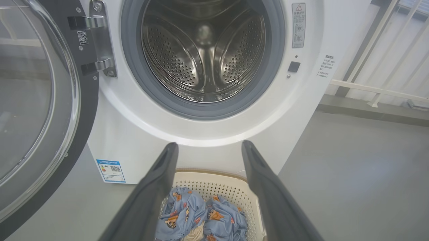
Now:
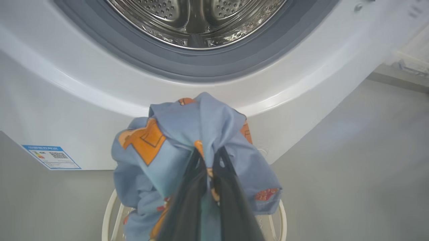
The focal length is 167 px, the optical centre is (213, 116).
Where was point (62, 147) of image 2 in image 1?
[119, 162]
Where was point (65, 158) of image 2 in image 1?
[118, 171]
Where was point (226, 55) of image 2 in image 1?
[220, 105]
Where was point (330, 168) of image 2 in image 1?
[332, 201]
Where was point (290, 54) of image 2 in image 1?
[257, 102]
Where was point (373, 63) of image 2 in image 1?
[315, 105]
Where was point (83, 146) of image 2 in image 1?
[133, 162]
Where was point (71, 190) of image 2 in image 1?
[116, 199]
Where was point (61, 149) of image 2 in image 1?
[118, 163]
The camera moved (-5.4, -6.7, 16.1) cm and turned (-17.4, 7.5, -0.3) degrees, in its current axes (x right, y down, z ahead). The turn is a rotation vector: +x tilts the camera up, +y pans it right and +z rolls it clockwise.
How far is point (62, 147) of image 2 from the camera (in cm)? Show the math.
Match in image 1: (119, 162)
Lens distortion: too large to triangulate
Depth by eye ≈ 29.6 cm
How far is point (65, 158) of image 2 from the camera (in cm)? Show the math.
Match in image 1: (118, 171)
Lens distortion: too large to triangulate
Depth by eye ≈ 32.4 cm
